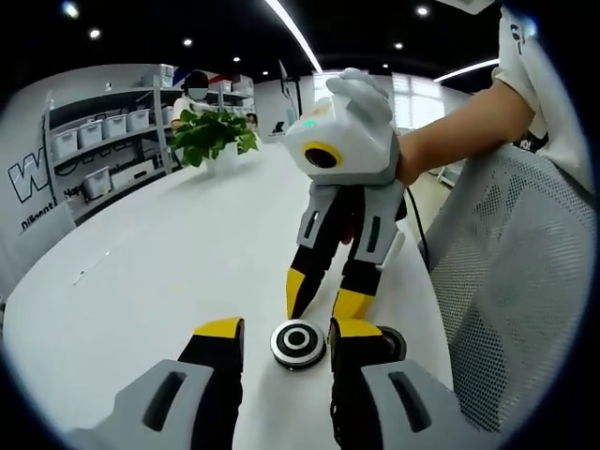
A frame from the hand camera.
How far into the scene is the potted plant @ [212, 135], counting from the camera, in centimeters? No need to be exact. 64
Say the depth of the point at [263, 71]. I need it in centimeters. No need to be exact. 417
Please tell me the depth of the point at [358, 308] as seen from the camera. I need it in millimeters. 127
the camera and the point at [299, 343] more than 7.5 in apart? No
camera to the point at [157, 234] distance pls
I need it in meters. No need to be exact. 0.34
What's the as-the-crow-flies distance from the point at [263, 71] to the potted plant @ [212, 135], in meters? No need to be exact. 5.35
